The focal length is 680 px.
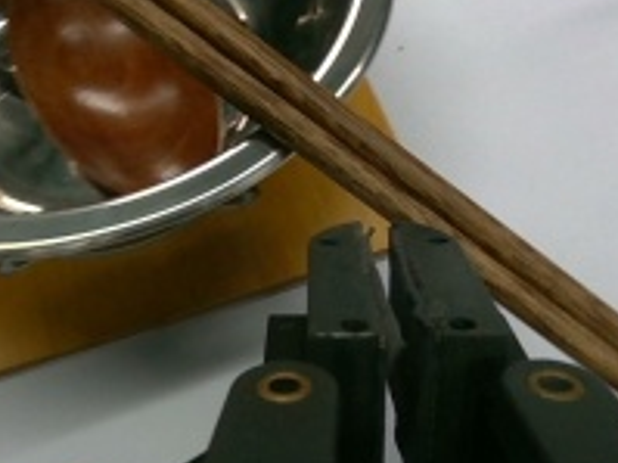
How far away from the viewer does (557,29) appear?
0.641ft

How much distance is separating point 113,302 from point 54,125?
0.042 m

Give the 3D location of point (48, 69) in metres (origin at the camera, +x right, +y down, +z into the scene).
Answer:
(-0.058, -0.036, 0.152)

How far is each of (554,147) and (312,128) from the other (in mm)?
102

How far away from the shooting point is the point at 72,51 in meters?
0.152

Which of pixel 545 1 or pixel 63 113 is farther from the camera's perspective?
pixel 545 1

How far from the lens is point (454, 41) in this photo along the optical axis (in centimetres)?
19.2

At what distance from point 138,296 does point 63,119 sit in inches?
1.69

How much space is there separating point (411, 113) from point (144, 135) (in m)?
0.072

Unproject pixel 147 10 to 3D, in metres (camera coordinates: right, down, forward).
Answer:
(-0.024, -0.032, 0.099)

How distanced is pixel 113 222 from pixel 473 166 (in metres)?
0.100

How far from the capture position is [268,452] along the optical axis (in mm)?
60

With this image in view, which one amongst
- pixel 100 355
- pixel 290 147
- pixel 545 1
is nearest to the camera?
pixel 290 147

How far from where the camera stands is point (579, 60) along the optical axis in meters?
0.190

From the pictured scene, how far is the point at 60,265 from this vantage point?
15.5cm

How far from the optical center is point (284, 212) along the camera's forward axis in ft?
0.532

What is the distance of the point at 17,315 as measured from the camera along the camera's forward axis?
0.150m

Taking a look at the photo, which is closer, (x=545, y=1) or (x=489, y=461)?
(x=489, y=461)

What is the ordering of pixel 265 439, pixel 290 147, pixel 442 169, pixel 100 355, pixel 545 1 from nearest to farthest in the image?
pixel 265 439, pixel 290 147, pixel 100 355, pixel 442 169, pixel 545 1

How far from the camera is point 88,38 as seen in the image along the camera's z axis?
0.152m

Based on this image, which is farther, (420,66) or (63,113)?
(420,66)

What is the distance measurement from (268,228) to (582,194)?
81mm

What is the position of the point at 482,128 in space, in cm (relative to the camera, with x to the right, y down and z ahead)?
(4.7, -2.7, 17.9)
